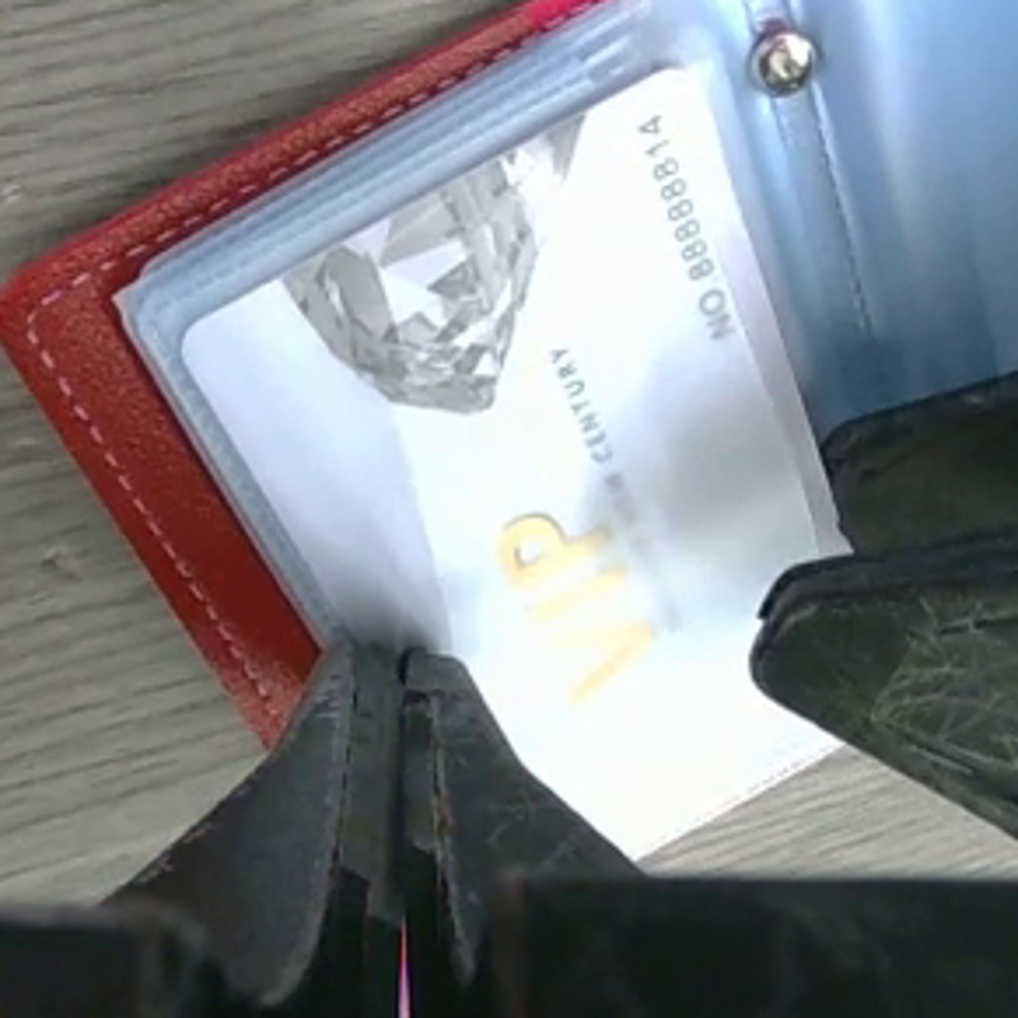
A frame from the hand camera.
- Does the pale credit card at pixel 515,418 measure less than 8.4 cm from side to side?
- Yes.
